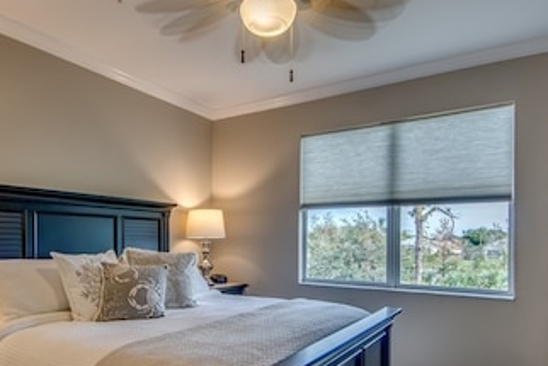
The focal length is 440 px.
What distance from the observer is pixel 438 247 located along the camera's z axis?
386 centimetres

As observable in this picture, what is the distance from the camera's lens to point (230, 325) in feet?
7.40

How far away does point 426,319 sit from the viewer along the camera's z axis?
3743 mm

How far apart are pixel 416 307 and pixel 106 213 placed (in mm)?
2791

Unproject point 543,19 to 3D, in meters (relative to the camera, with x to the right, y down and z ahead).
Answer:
(1.81, -1.08, 3.24)

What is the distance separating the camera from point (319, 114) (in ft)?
14.7

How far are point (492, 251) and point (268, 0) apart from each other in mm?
2740

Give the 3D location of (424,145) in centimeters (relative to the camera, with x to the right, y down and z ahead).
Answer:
(129, -30, 396)

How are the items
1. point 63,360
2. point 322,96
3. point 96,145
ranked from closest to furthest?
1. point 63,360
2. point 96,145
3. point 322,96

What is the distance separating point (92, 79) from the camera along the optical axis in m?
3.74

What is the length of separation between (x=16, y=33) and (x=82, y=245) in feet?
5.29

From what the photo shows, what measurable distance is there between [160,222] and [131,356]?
2599mm

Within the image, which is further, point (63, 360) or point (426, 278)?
point (426, 278)

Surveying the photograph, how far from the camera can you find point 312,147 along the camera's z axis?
4530 mm

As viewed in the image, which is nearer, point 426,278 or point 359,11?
point 359,11

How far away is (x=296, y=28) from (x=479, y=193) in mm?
1960

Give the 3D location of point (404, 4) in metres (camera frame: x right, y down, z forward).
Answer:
(0.80, -1.09, 2.96)

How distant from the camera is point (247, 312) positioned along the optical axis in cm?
266

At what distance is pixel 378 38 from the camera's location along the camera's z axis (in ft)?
11.3

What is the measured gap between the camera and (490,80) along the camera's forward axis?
12.2ft

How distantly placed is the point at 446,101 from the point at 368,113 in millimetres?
673

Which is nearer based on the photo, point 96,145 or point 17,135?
point 17,135

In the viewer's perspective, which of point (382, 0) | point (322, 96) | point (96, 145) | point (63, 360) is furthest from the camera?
point (322, 96)
